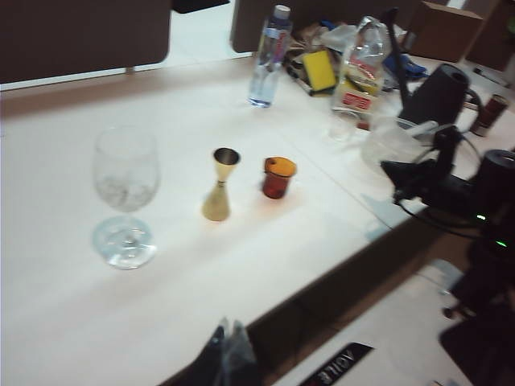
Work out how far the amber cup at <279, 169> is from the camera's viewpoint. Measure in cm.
67.6 centimetres
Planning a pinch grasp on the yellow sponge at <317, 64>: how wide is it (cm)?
7.2 centimetres
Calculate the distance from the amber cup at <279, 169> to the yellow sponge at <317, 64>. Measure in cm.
49.2 centimetres
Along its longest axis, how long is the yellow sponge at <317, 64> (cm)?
10.1 centimetres
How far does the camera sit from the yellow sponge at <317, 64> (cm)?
103.1 centimetres
